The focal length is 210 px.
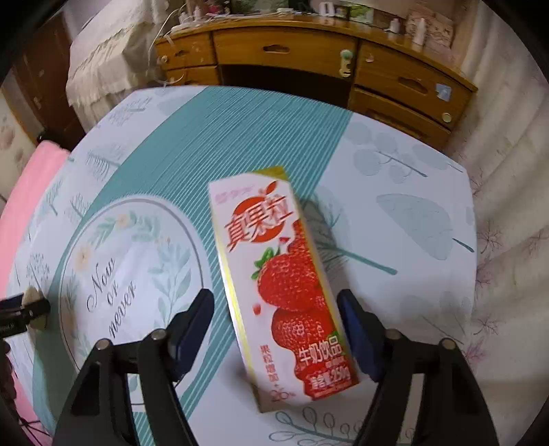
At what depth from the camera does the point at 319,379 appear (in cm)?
7.8

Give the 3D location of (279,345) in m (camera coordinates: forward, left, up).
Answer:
(0.087, -0.002, -0.049)

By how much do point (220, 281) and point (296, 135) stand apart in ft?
0.527

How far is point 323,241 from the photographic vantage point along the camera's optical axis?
5.98 inches

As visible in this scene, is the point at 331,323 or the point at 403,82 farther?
the point at 403,82

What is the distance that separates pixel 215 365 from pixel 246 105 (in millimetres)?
276

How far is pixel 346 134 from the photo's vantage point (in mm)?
200

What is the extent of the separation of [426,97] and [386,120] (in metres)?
0.162

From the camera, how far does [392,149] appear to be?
0.191 metres

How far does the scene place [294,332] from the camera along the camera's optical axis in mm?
89

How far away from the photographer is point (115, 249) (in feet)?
0.509

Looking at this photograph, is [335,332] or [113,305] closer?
[335,332]

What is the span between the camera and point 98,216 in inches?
6.79

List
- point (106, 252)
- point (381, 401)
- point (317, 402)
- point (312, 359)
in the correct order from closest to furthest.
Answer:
point (381, 401) → point (312, 359) → point (317, 402) → point (106, 252)

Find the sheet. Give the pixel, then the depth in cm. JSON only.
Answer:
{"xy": [395, 220], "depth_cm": 15.6}

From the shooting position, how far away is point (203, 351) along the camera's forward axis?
0.401 ft

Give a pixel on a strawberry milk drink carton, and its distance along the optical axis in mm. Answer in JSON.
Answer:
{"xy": [278, 281], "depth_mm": 100}

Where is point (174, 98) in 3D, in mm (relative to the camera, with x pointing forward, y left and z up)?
(260, 165, 225)

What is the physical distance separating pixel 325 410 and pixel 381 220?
0.150 meters

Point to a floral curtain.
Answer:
[508,206]
